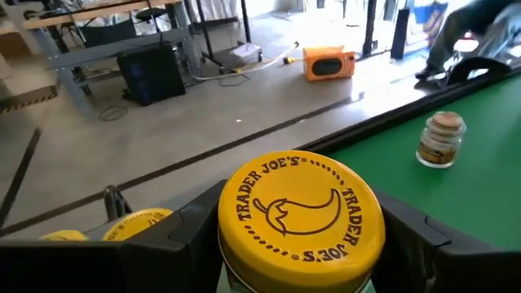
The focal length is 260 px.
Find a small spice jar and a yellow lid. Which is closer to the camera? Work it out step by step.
Small spice jar: pixel (444, 131), depth: about 29.1 cm
Yellow lid: pixel (301, 219), depth: about 7.2 cm
Comparison: 7.2 < 29.1
Closer: yellow lid
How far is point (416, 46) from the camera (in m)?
2.67
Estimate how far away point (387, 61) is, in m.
2.62
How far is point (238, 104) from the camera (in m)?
2.23
